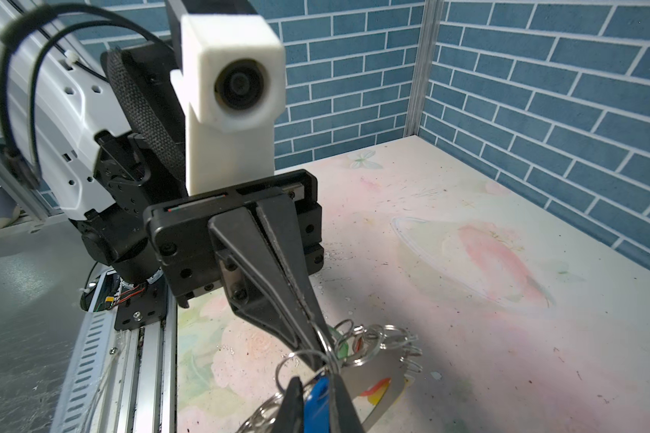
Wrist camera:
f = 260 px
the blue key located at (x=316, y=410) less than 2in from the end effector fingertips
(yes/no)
yes
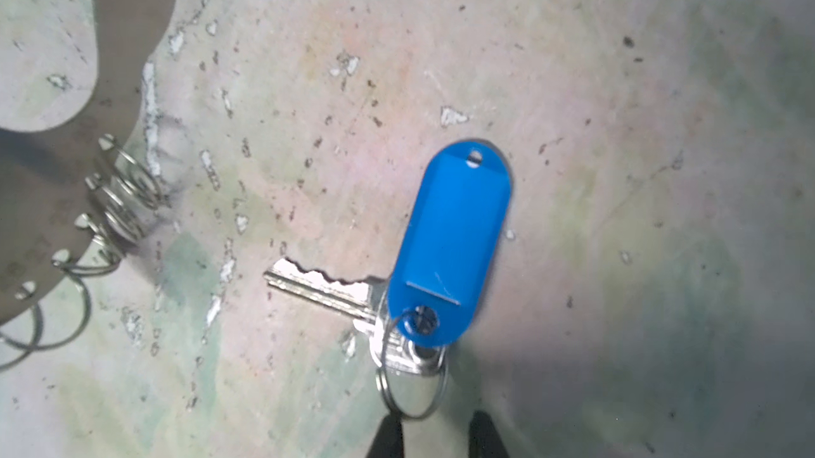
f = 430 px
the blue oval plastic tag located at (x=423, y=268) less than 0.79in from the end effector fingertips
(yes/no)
no
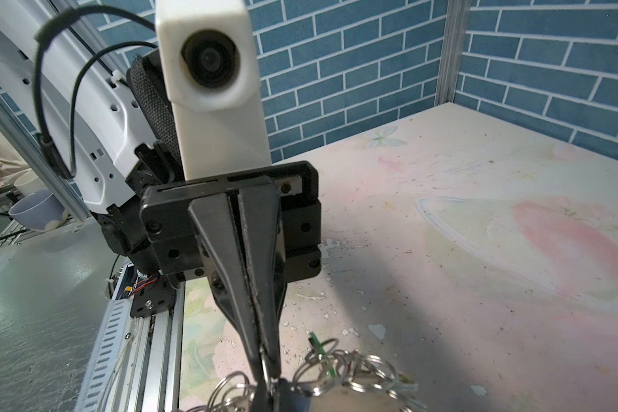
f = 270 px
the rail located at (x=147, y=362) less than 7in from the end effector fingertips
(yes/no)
no
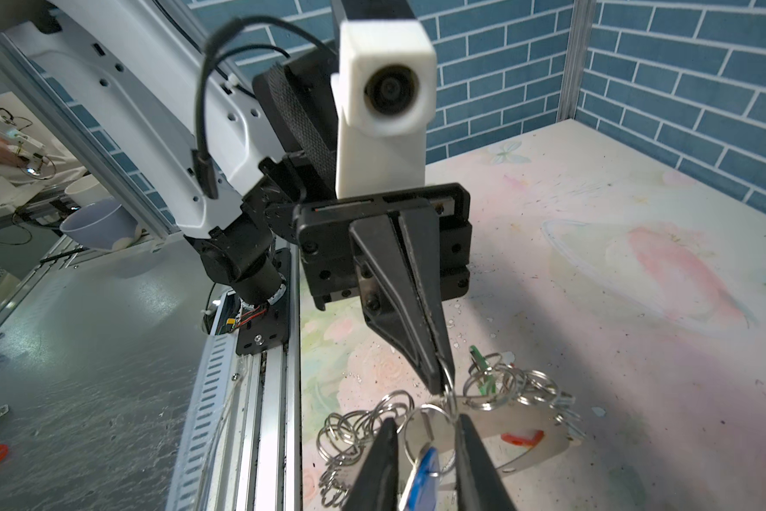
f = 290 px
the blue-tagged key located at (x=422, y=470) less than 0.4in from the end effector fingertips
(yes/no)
no
